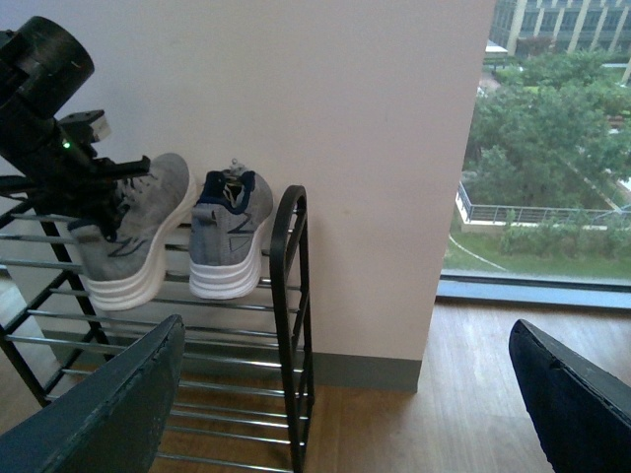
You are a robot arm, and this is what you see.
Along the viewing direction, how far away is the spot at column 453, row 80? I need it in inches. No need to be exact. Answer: approx. 20in
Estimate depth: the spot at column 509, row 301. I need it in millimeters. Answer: approx. 1206mm
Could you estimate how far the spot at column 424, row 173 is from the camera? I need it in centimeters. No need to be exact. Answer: approx. 58cm
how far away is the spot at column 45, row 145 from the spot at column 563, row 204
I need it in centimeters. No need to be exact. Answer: approx. 117cm
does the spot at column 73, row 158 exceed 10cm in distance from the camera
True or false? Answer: true
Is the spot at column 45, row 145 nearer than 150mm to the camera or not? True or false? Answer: false
